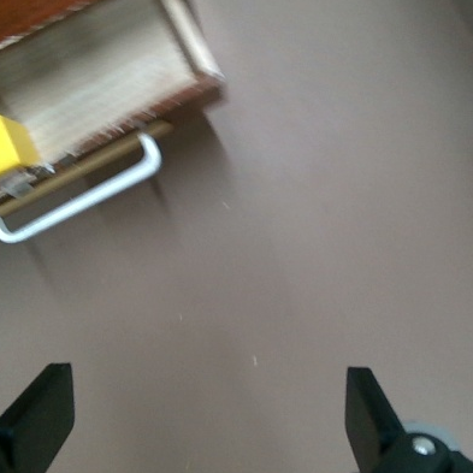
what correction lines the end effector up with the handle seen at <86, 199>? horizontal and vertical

The move is 13.1 cm left and 3.8 cm up.

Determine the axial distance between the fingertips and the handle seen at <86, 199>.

About 26.6 cm.

